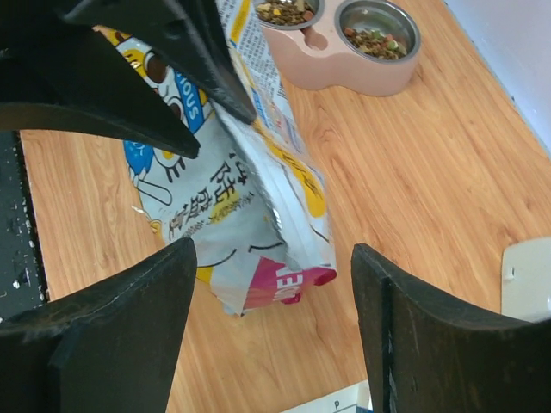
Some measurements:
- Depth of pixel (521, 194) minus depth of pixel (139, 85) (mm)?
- About 342 millimeters
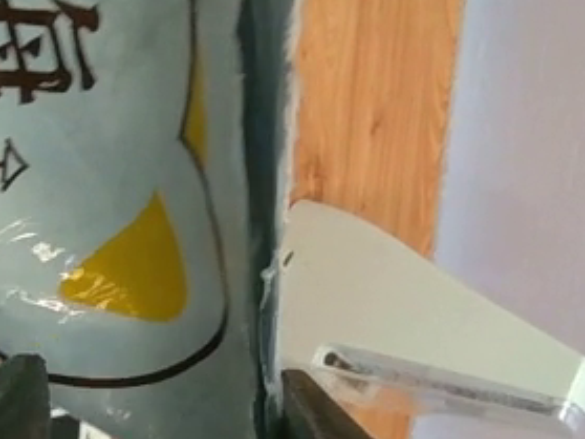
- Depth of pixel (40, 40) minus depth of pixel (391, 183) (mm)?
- About -508 millimeters
